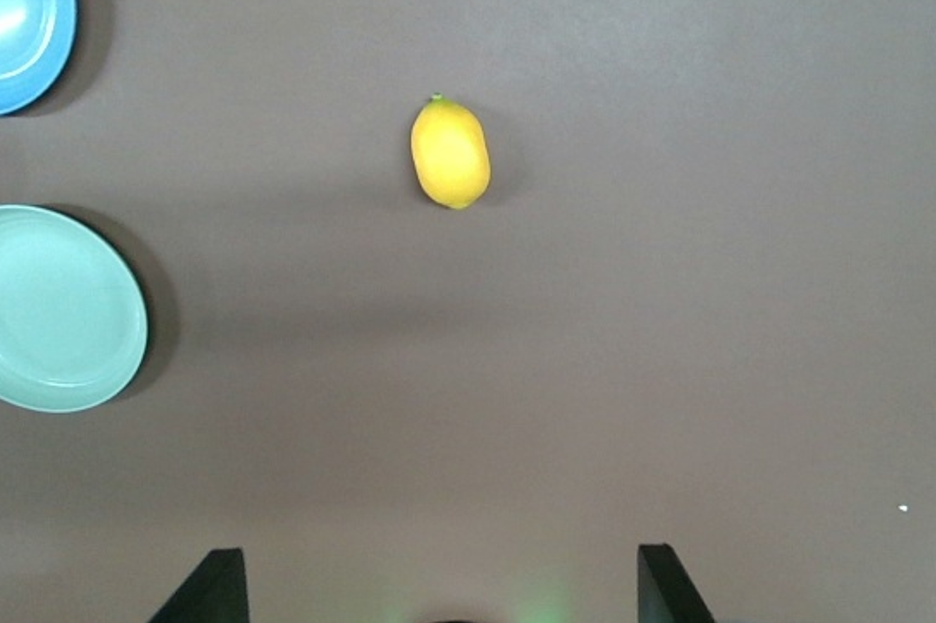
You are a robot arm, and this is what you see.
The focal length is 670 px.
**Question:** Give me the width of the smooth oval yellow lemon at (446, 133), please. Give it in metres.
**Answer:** 0.057 metres

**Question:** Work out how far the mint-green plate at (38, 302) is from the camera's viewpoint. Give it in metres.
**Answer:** 0.610 metres

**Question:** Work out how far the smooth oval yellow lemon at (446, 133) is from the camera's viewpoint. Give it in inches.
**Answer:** 20.1 inches

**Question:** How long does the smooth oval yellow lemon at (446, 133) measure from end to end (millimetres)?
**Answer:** 92 millimetres

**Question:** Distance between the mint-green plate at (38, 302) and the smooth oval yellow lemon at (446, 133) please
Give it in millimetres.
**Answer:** 416 millimetres

